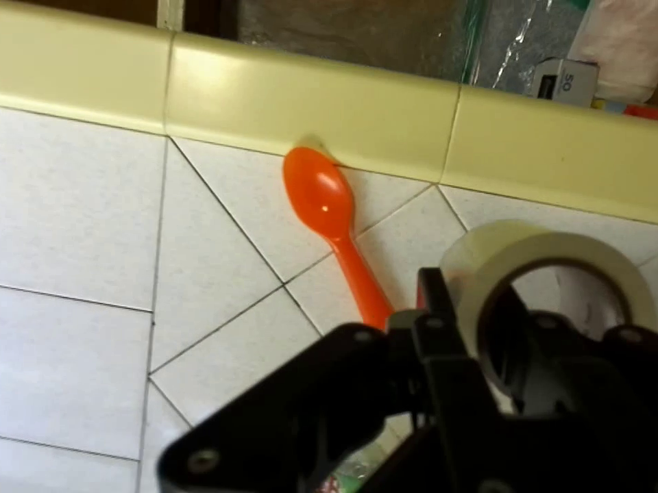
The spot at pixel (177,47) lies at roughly 272 millimetres from the camera.
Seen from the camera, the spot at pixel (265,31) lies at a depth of 451 millimetres.
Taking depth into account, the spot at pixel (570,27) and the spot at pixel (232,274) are 365 millimetres apart.
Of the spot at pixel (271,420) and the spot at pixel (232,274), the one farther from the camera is the spot at pixel (232,274).
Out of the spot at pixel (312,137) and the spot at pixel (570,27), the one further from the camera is the spot at pixel (570,27).
